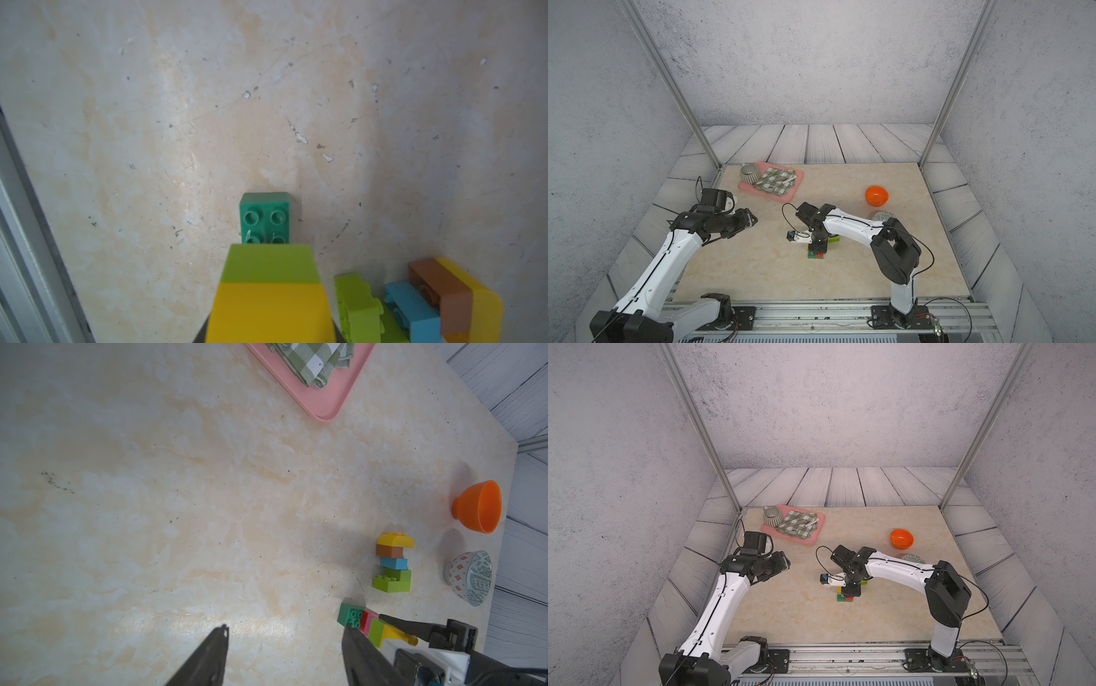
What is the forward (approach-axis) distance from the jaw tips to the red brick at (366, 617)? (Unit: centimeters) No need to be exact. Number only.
16
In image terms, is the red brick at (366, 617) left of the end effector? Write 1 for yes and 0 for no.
0
